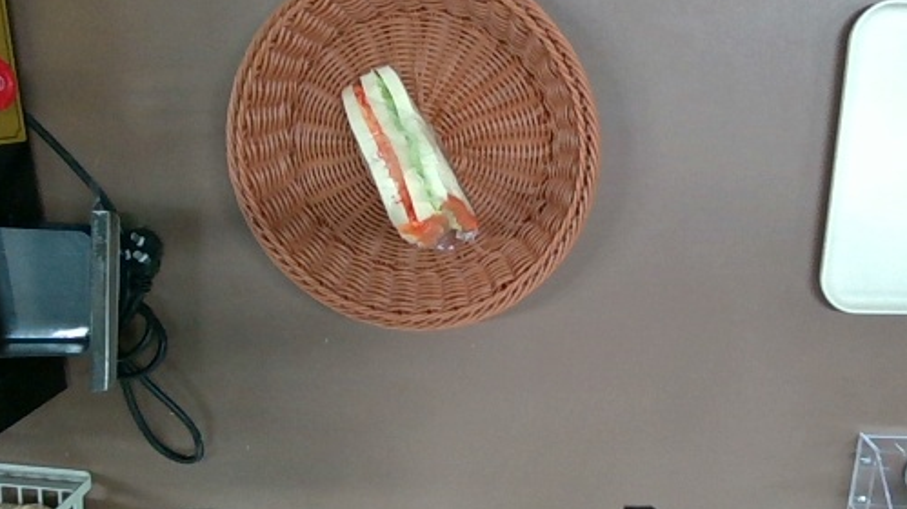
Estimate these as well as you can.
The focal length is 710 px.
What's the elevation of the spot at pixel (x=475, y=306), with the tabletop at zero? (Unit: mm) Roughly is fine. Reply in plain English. Its height is 55 millimetres.
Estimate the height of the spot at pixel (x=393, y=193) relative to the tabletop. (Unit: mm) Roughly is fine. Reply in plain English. Its height is 118 millimetres.
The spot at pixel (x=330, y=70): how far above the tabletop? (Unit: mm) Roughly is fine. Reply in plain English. It's 16 millimetres up.
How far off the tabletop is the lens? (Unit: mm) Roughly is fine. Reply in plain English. It's 605 millimetres up.
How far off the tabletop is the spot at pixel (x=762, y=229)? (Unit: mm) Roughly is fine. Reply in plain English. Its height is 0 millimetres.
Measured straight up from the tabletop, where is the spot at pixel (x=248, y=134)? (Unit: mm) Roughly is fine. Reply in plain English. Its height is 48 millimetres.
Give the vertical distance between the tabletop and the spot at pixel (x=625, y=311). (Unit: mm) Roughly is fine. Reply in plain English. Its height is 0 millimetres.
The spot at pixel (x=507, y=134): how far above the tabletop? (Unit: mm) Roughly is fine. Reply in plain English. It's 17 millimetres up.
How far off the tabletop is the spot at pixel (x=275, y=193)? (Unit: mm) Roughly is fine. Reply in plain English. It's 35 millimetres up.
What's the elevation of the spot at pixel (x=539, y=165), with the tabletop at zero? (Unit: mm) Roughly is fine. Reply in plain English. Its height is 17 millimetres.
